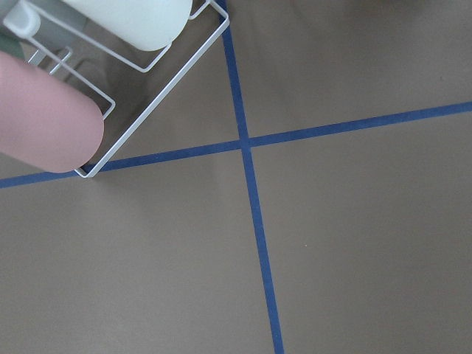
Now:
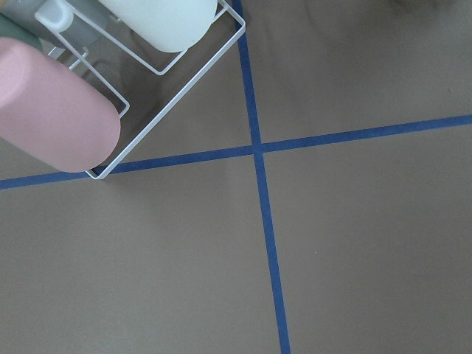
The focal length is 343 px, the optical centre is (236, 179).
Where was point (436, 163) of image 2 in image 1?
[428, 153]
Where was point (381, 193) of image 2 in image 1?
[371, 185]
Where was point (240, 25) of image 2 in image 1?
[223, 18]
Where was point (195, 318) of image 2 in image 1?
[187, 312]
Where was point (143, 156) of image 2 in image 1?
[131, 154]
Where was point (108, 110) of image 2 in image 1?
[89, 111]
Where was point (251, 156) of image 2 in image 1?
[239, 151]
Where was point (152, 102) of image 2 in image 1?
[138, 99]
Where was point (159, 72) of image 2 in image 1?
[143, 69]
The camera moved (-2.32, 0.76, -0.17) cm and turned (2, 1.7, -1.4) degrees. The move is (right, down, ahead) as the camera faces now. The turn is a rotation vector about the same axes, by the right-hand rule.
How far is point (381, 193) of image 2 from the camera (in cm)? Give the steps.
Same point in image 1: (371, 185)
Lens distortion: small
Corrected for the turn = (371, 185) rotated by (-2, -1.7, 1.4) degrees = (359, 200)
Disparity in x = 359 - 381 = -22 px
Pixels from centre = 359 - 236 = 123 px
Depth = (focal length * move right - pixels from centre * move ahead) / disparity = (343 * (-2.32) - 123 * (-0.17)) / (-22) = (-795.76 - (-20.91)) / (-22) = -774.85 / (-22) = 35.2 cm
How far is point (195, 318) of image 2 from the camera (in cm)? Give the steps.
Same point in image 1: (187, 312)
Lens distortion: small
Corrected for the turn = (187, 312) rotated by (-2, -1.7, 1.4) degrees = (172, 325)
Disparity in x = 172 - 195 = -23 px
Pixels from centre = 172 - 236 = -64 px
Depth = (focal length * move right - pixels from centre * move ahead) / disparity = (343 * (-2.32) - (-64) * (-0.17)) / (-23) = (-795.76 - 10.88) / (-23) = -806.64 / (-23) = 35.1 cm
